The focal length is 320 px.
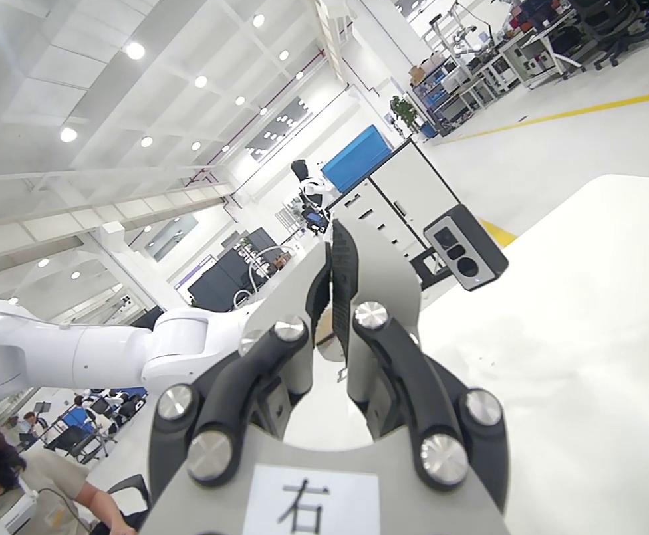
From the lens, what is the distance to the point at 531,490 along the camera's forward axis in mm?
277

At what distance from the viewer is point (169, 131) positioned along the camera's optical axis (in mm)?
5159

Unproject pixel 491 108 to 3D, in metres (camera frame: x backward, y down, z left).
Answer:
(-5.371, -2.816, -2.984)

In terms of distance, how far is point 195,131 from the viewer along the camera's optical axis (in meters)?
5.666

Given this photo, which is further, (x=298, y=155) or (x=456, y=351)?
(x=298, y=155)

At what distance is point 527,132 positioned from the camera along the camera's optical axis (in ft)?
10.814

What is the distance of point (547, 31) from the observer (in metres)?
3.346

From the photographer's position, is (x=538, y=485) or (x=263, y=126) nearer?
(x=538, y=485)

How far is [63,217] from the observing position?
453.9cm

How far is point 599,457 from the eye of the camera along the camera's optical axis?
254mm

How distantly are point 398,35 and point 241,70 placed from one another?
2.746 meters

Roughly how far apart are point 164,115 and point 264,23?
2203 millimetres

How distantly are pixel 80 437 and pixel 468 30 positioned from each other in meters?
8.950

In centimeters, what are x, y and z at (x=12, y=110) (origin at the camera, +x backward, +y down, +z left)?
(-284.6, -161.5, 325.8)

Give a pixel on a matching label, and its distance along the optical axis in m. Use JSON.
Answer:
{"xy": [309, 512], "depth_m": 0.052}

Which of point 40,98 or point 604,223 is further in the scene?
point 40,98

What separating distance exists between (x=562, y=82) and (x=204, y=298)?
538.0cm

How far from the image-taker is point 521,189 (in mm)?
2447
